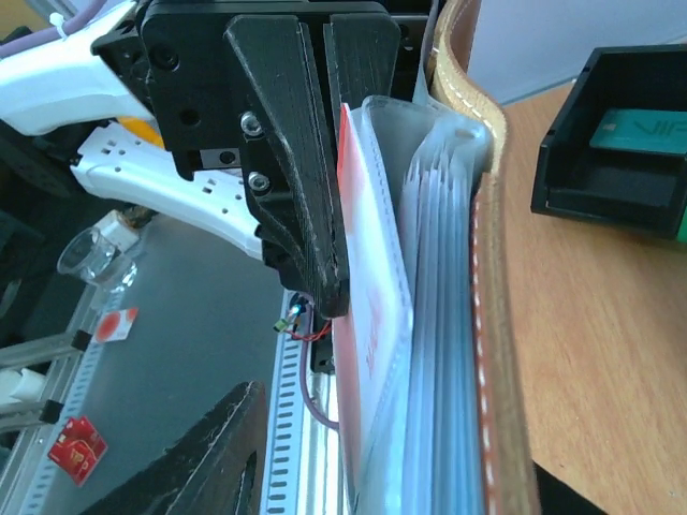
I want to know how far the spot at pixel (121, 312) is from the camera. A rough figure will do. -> 69 centimetres
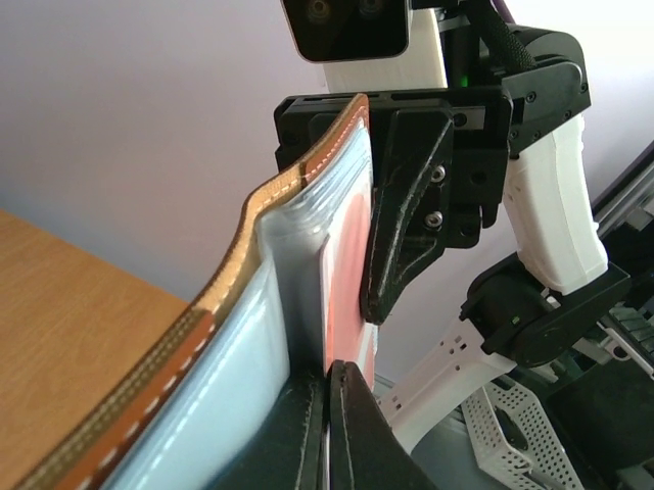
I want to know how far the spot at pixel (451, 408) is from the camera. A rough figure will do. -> 44 centimetres
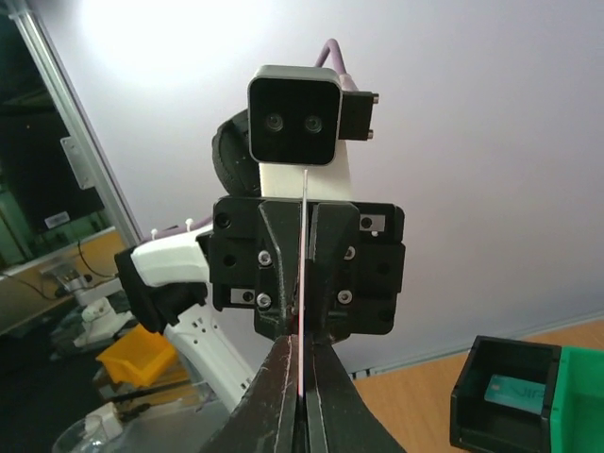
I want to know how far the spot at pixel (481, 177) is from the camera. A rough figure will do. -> 68 centimetres
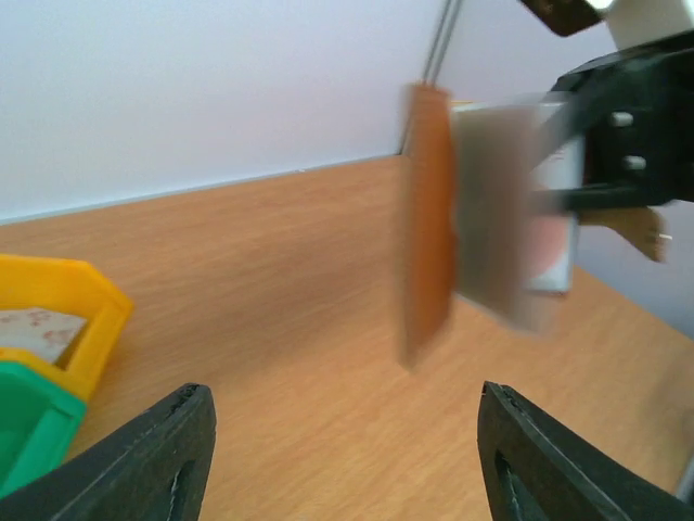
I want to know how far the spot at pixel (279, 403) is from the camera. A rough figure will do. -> 42 centimetres
